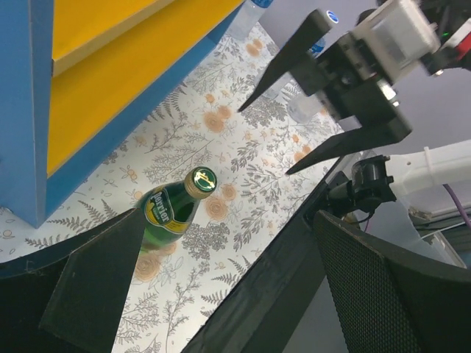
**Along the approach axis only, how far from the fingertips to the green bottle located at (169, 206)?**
81mm.

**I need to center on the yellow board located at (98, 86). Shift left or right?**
Left.

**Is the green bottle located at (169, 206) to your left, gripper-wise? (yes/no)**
Yes.

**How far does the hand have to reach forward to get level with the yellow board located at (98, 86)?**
173mm.

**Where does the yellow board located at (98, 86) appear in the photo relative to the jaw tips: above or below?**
Above.

